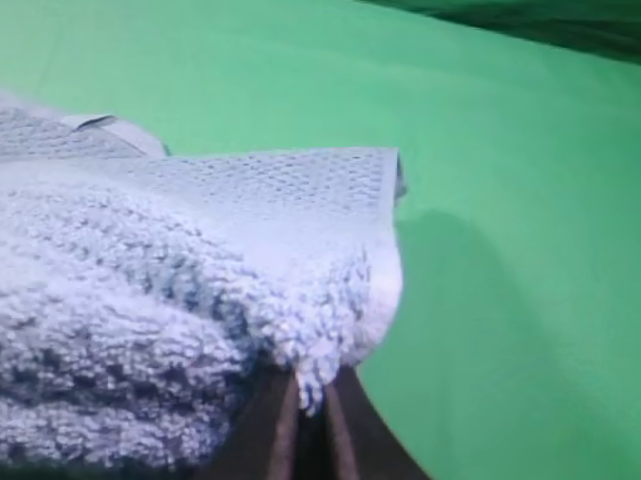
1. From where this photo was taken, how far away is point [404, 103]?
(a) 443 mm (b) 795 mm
a
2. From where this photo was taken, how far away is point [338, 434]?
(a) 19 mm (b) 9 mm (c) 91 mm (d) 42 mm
c
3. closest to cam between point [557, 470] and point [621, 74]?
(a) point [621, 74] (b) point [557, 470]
b
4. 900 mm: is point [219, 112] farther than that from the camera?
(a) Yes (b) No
b
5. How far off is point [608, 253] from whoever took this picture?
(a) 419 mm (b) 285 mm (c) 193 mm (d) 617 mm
a
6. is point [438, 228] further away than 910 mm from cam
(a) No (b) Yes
a
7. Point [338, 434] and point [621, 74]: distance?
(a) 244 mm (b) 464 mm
b
